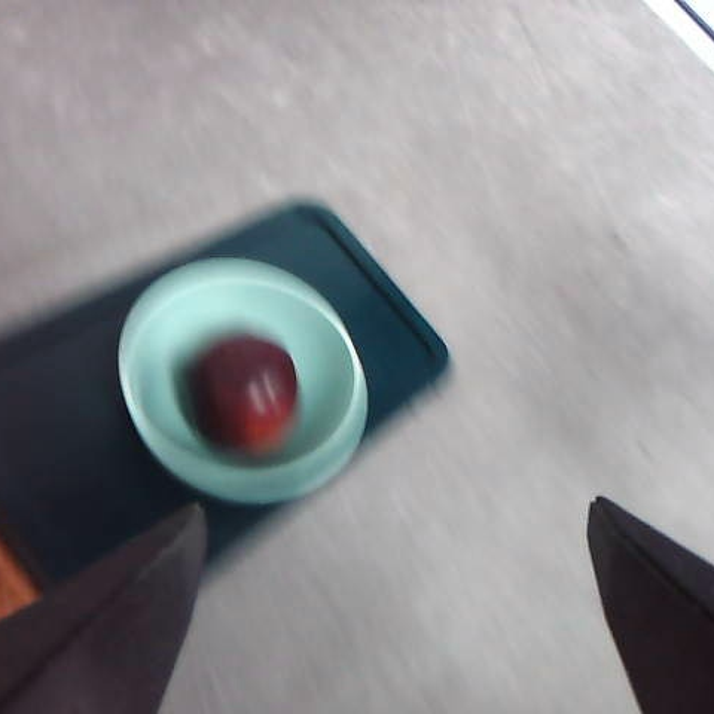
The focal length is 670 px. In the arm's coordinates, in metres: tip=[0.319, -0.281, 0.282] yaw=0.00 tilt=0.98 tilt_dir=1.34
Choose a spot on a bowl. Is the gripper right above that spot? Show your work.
Bowl: pixel (158, 403)
Spot straight below the gripper: (231, 701)
Gap right in the image: about -0.061 m
Gap up in the image: about 0.138 m
Image right, in the arm's axes = (cos(yaw), sin(yaw)) = (cos(0.00), sin(0.00)) = (1.000, 0.000)
Image up, in the arm's axes = (-sin(yaw), cos(yaw)) = (0.000, 1.000)
Move = gap right * image right + gap up * image up = -0.061 * (1.000, 0.000) + 0.138 * (0.000, 1.000) = (-0.061, 0.138) m
Target = tip + move = (0.319, -0.281) + (-0.061, 0.138) = (0.258, -0.143) m
Length of the move = sqrt((-0.061)^2 + 0.138^2) = 0.151 m
Lined up (within 0.02 m)? 0.151 >= 0.02, so no
